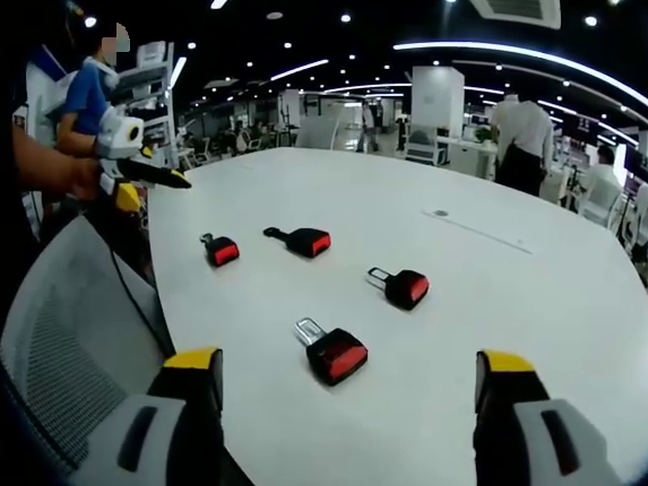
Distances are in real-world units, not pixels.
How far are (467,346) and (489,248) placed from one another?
0.271 m

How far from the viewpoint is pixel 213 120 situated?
5755 millimetres

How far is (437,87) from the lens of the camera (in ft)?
13.629

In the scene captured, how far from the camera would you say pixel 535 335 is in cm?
20.8

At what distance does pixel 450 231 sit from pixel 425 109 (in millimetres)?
5522

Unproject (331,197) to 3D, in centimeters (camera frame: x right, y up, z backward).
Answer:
(2.2, 13.4, -68.7)

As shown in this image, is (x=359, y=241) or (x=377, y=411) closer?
(x=377, y=411)

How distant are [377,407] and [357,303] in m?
0.146

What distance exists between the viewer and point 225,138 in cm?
552.2

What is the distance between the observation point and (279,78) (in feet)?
19.077

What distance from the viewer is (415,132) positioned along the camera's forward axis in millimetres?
2864

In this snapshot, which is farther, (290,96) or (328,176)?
(290,96)

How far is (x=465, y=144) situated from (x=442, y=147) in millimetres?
439

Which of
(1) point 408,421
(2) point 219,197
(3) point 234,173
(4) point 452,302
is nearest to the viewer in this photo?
(1) point 408,421

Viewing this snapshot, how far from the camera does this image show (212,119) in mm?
5727

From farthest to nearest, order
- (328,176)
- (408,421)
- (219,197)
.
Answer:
(328,176), (219,197), (408,421)

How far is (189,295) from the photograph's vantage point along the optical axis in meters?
0.332

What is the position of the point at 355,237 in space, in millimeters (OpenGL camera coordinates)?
(62, 10, -464)

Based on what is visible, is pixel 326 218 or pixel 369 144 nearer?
pixel 326 218

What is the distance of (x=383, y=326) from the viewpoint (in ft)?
0.885

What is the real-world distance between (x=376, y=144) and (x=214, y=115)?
469.5 centimetres

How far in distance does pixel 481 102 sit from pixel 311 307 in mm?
7159

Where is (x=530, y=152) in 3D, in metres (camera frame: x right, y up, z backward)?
(1.645, 0.758, -1.271)
